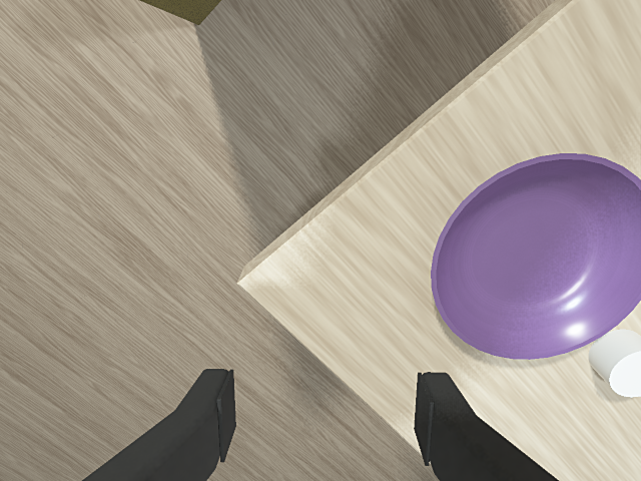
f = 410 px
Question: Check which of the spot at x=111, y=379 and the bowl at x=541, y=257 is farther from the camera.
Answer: the spot at x=111, y=379

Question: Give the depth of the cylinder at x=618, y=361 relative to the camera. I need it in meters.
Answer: roughly 0.245 meters

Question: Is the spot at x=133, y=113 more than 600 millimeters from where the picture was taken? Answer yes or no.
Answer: yes

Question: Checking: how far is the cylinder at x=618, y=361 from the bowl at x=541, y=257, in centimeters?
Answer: roughly 8.1 centimeters

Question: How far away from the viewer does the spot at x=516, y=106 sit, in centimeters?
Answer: roughly 21.3 centimeters

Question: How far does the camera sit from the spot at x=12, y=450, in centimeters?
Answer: roughly 131.4 centimeters

